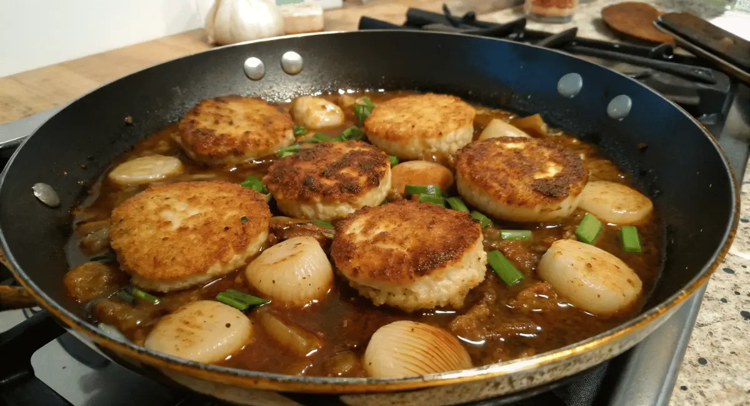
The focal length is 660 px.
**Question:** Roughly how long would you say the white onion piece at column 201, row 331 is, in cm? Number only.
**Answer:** 4.1

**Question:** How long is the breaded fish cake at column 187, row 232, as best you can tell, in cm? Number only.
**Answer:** 7.1

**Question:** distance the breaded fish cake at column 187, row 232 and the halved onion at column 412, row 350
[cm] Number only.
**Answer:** 11.7

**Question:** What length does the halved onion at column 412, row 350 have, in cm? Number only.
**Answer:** 3.6

